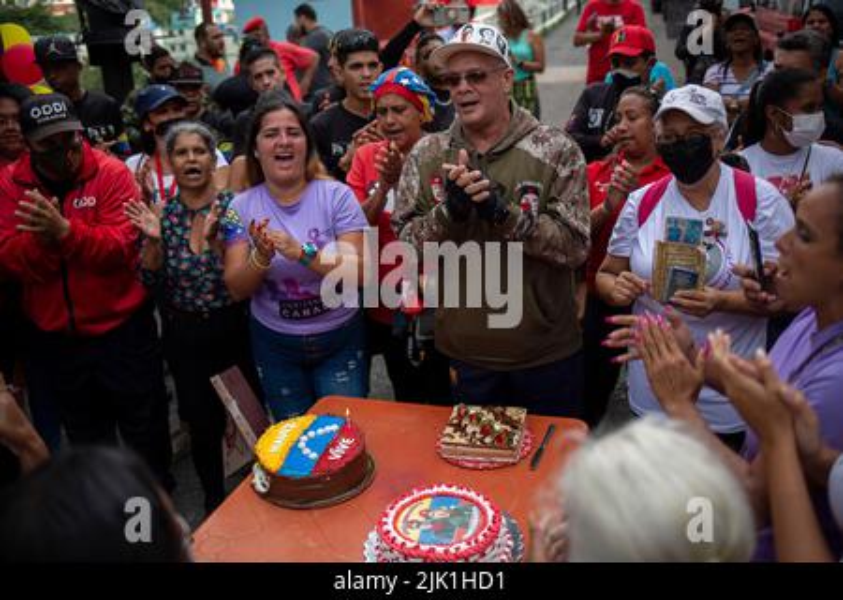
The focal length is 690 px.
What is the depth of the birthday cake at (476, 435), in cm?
237.7
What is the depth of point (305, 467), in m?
2.207
